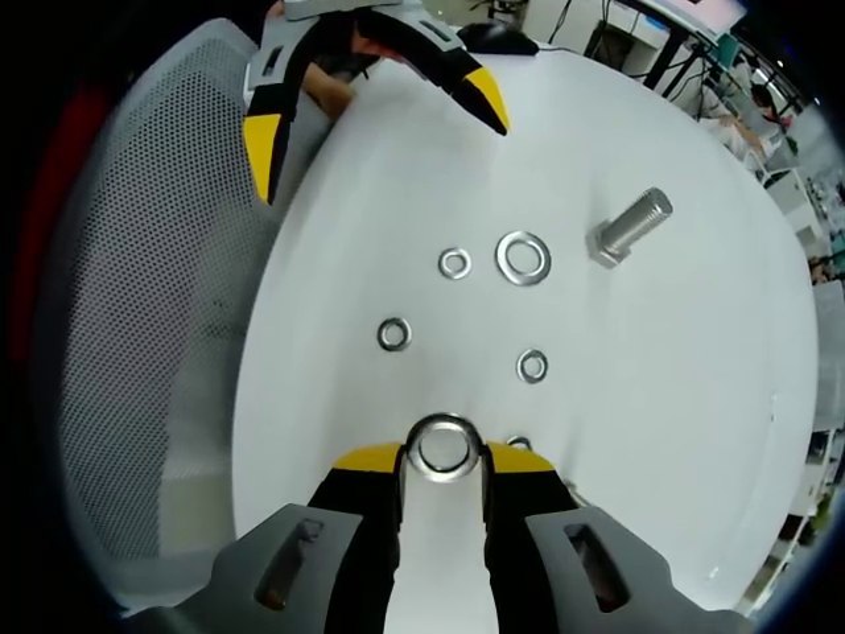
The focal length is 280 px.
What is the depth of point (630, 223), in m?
0.12
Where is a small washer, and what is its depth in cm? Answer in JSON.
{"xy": [391, 322], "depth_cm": 15.7}
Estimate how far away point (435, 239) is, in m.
0.17
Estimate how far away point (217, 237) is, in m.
0.15
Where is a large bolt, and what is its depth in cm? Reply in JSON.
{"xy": [611, 241], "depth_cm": 14.4}
